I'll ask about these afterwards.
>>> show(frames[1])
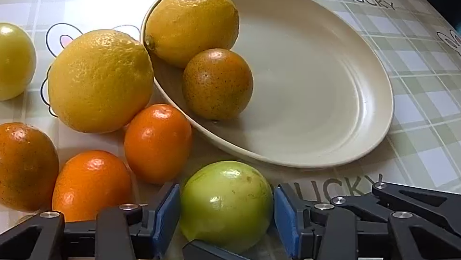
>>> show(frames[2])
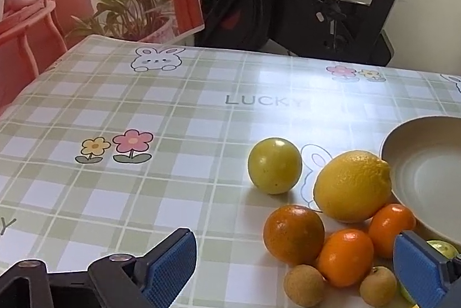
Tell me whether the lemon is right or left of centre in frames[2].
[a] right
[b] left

a

